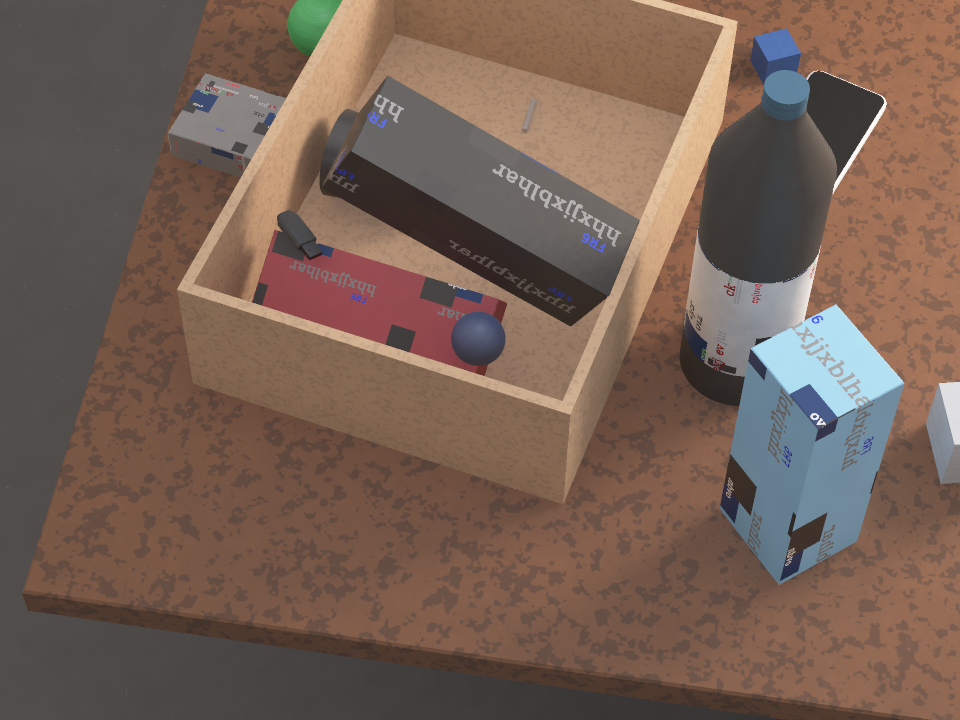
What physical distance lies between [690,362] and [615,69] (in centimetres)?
29.2

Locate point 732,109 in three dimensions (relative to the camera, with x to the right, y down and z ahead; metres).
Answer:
(0.212, -0.210, 1.835)

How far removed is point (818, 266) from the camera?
5.711 ft

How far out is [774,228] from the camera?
58.46 inches

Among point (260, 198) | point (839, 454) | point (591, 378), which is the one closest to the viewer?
point (839, 454)

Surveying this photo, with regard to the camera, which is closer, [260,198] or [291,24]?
[260,198]

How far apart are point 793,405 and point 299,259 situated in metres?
0.420

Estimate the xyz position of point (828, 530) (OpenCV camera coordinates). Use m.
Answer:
(0.247, 0.121, 1.548)

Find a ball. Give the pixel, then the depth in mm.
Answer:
(478, 338), 1576 mm

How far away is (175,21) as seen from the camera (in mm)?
2718

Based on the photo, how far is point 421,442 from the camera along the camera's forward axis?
161.5 centimetres

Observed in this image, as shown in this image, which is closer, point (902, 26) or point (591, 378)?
point (591, 378)

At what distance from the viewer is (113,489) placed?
1615 millimetres

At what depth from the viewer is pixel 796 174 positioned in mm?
1461

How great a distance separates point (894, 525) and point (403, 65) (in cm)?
58.1

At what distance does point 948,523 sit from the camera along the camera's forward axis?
5.268 feet

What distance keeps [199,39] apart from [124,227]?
689mm

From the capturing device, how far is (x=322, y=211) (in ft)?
5.786
